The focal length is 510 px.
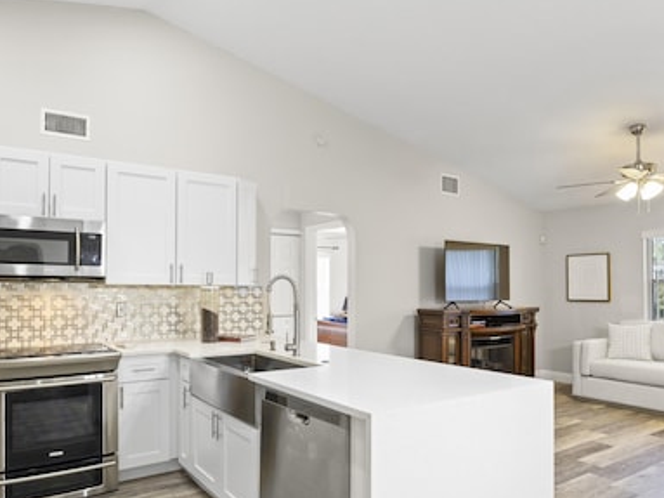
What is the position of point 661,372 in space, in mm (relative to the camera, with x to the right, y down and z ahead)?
(3425, 1323, 5741)

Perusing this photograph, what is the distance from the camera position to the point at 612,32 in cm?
394

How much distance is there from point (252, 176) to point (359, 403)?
11.0 ft

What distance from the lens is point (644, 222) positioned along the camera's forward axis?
7.06 metres

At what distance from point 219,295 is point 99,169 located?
58.4 inches

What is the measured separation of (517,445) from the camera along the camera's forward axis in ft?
7.07

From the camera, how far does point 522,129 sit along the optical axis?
18.2ft

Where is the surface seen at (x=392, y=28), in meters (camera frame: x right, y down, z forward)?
(0.44, -1.68, 4.21)

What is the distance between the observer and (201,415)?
3105 millimetres

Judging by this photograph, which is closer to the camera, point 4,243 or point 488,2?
point 4,243

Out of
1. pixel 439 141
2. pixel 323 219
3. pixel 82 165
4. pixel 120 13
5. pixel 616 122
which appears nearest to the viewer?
pixel 82 165

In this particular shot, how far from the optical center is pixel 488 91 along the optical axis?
494cm

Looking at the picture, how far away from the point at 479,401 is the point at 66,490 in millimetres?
2559

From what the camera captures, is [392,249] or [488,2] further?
[392,249]

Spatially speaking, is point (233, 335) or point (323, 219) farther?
point (323, 219)

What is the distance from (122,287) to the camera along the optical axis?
3966 mm

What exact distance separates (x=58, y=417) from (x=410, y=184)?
4525 millimetres

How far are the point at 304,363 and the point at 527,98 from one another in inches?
135

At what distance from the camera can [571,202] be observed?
24.5 ft

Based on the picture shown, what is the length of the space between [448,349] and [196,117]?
363cm

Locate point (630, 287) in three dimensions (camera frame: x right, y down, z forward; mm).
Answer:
(3805, 531, 7108)

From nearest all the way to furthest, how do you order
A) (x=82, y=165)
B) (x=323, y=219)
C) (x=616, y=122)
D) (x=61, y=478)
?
(x=61, y=478), (x=82, y=165), (x=616, y=122), (x=323, y=219)

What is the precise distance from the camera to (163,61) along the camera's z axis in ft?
14.4
